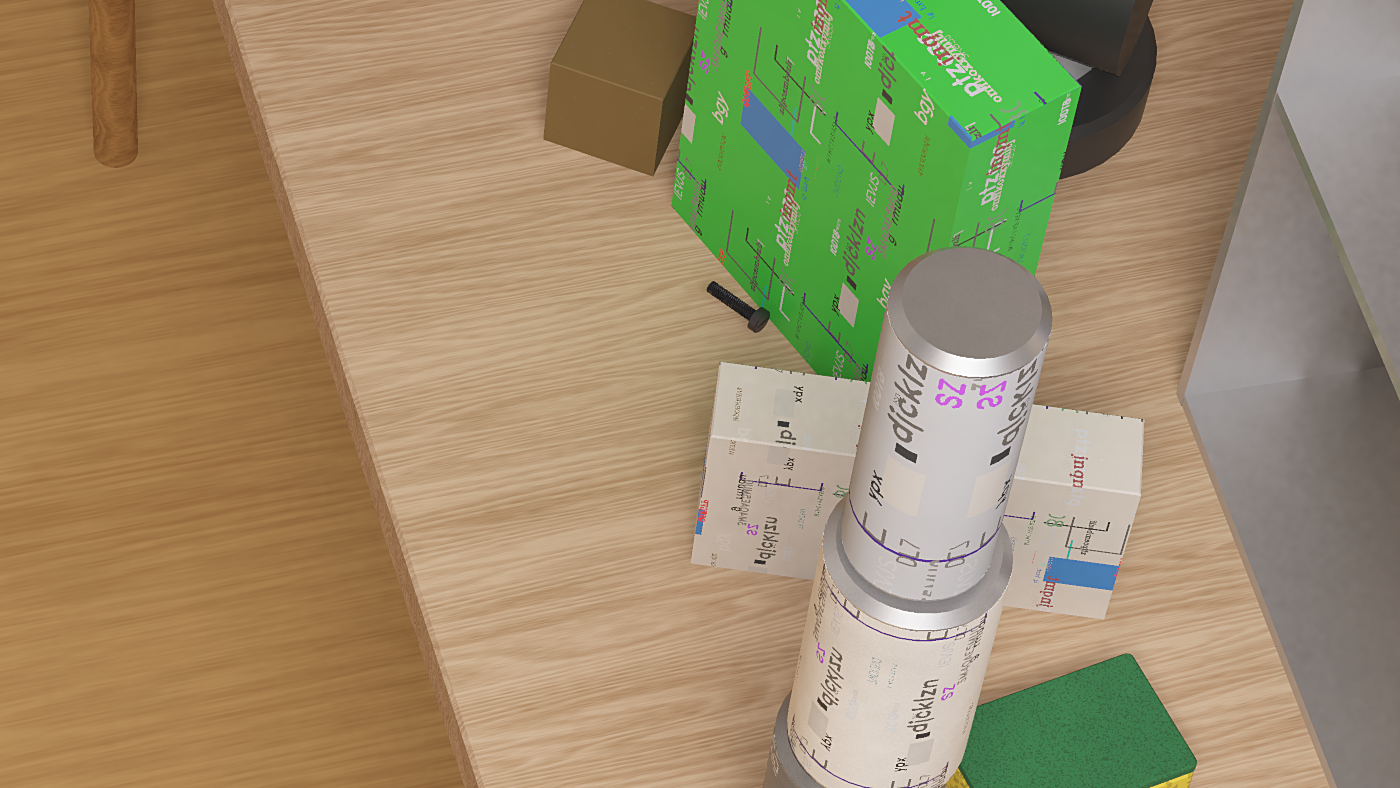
the cube at (620,82) camera range:
187 cm.
the spot at (900,442) camera range:
137 cm.
the spot at (1243,142) camera range:
195 cm.
the can at (889,674) camera range:
146 cm.
the box at (864,152) camera range:
172 cm.
the spot at (614,77) camera range:
187 cm.
